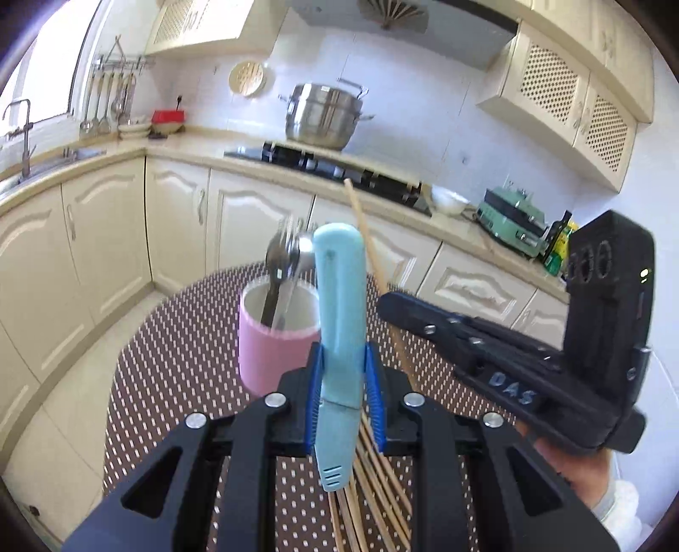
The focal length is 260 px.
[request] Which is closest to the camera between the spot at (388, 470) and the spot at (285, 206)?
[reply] the spot at (388, 470)
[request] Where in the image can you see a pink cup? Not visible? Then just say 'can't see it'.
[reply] (272, 357)
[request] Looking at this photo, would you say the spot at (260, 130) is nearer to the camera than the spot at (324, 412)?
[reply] no
